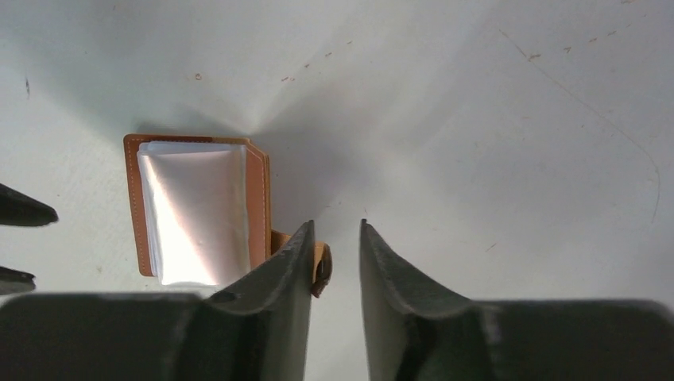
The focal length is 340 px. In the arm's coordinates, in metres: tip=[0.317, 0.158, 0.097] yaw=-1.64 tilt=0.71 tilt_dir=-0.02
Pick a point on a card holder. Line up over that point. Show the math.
Card holder: pixel (268, 240)
Going straight down, the gripper lands at: (342, 192)
Offset right in the picture ≈ -0.051 m
Offset up in the picture ≈ -0.034 m
Picture right, in the arm's axes = (cos(yaw), sin(yaw)) = (cos(-1.64), sin(-1.64)) = (-0.069, -0.998)
Picture up, in the arm's axes = (-sin(yaw), cos(yaw)) = (0.998, -0.069)
Move = offset right * picture right + offset up * picture up = -0.051 * (-0.069, -0.998) + (-0.034) * (0.998, -0.069) = (-0.030, 0.053) m
Goal = tip + move = (0.317, 0.158) + (-0.030, 0.053) = (0.287, 0.211) m
Length of the move = sqrt((-0.030)^2 + 0.053^2) = 0.061 m
Already lined up (within 0.02 m)? 0.061 >= 0.02, so no
